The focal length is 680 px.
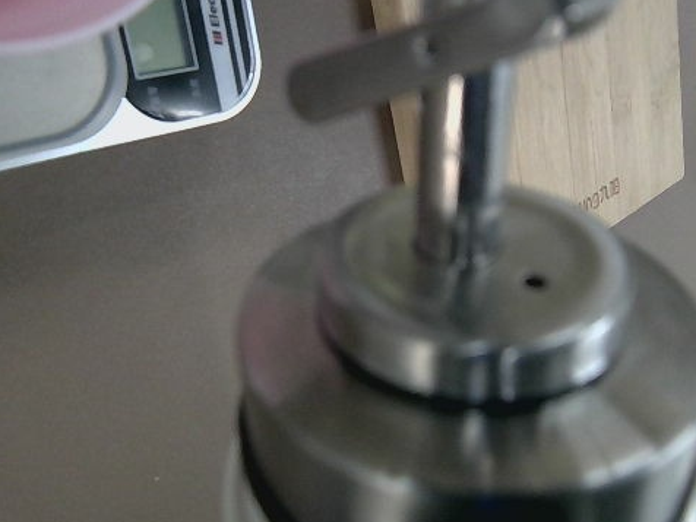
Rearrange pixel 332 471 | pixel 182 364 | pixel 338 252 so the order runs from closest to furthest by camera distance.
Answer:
pixel 332 471 < pixel 338 252 < pixel 182 364

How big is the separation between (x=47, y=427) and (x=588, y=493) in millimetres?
183

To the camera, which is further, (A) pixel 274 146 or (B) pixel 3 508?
(A) pixel 274 146

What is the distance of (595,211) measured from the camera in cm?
38.7

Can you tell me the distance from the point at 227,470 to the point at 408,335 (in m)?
0.181

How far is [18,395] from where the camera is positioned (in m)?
0.219

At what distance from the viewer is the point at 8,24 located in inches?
4.01

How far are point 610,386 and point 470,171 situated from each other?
4.3cm

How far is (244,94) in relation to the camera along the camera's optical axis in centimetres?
22.7

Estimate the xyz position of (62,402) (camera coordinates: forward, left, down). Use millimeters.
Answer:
(228, 94, 46)

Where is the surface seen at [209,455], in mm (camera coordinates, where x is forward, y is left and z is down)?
(269, 53, 75)

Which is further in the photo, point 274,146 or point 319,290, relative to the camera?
point 274,146

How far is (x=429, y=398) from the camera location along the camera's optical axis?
0.110 metres

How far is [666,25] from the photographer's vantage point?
1.320 feet

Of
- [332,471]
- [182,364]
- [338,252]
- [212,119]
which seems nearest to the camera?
[332,471]

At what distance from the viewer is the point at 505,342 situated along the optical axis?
0.107 meters

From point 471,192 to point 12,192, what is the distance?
0.506 ft

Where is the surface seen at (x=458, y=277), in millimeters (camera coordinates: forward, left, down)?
(120, -20, 3)

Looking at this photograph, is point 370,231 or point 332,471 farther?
point 370,231

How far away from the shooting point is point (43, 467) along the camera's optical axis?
0.229 metres

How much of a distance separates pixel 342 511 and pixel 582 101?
1.015ft

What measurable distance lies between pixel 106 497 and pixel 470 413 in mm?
181

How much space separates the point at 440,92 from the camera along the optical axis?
0.107m
